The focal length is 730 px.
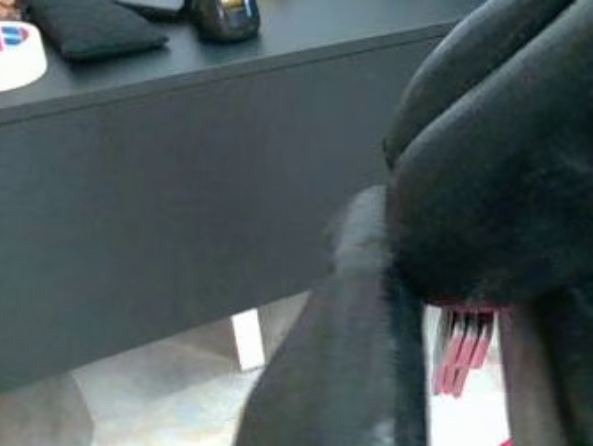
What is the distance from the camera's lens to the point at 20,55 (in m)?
0.71

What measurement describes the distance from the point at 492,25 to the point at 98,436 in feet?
3.60

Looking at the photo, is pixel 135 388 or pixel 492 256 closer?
pixel 492 256

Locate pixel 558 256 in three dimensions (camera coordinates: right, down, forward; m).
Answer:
(0.023, 0.003, 0.061)

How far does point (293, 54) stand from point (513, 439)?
2.376 ft

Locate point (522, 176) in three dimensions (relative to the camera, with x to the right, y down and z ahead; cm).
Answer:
(1.9, -0.4, 5.9)

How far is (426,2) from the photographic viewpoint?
846mm

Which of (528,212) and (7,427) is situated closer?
(528,212)

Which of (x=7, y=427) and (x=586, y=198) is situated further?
(x=7, y=427)

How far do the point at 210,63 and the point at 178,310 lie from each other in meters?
0.31

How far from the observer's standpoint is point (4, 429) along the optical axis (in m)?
1.10

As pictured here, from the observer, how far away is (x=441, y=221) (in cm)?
6.6

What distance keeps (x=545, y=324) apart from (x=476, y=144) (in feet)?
0.06

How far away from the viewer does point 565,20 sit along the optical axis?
57 mm

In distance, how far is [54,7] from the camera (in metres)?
0.79

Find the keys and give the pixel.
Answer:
(462, 345)

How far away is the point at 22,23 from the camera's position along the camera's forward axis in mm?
742

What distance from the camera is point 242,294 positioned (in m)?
0.92
